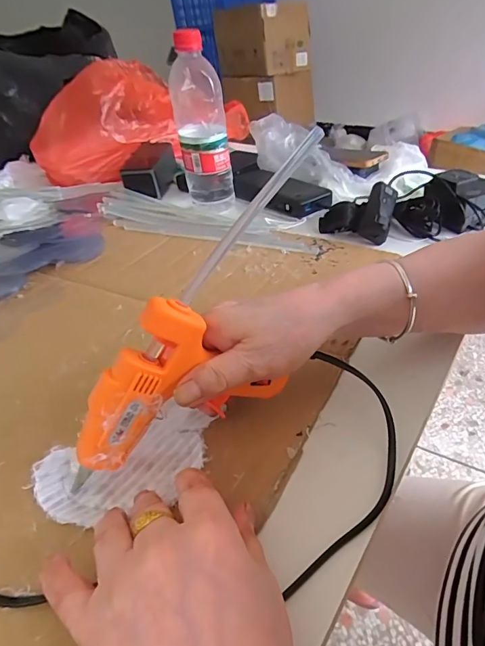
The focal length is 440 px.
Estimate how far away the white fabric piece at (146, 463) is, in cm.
28.8
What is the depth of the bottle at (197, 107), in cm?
58.6
